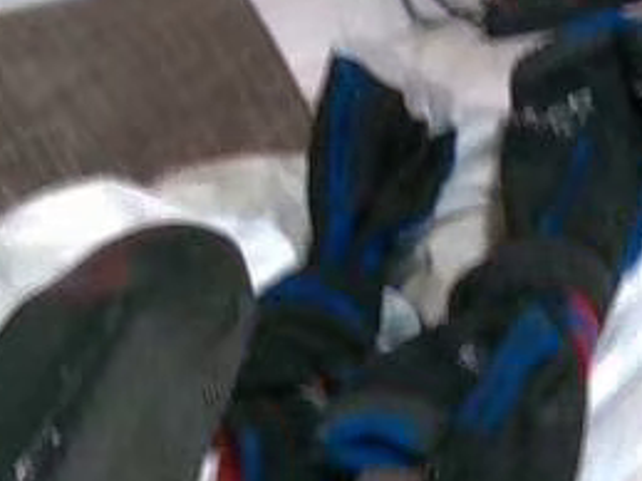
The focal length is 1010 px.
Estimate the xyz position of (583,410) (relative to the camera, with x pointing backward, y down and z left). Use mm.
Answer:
(-235, 40, -62)

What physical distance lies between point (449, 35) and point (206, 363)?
27.92 inches

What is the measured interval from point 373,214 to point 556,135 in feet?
0.220

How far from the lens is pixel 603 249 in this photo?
27.6 cm

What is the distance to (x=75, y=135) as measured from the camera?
564mm

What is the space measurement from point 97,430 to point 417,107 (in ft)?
0.939

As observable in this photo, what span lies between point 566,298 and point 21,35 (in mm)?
411

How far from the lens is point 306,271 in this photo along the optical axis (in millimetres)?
325

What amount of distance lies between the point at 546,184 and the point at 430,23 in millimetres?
554

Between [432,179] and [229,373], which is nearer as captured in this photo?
[229,373]

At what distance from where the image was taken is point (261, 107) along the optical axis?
649 mm

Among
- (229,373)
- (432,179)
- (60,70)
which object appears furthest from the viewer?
(60,70)

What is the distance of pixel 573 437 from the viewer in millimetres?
231

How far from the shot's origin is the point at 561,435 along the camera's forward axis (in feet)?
0.754

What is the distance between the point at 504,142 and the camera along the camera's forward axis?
32.1cm

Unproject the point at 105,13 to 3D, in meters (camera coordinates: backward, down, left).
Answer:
(-0.613, -0.134, 0.124)

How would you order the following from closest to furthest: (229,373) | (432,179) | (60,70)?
(229,373)
(432,179)
(60,70)

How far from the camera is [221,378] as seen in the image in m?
0.100

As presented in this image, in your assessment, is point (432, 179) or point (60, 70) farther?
point (60, 70)

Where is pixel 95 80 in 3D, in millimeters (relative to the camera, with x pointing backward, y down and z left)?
(-586, -90, 123)

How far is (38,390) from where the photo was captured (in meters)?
0.071

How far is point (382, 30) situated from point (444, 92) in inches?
18.49
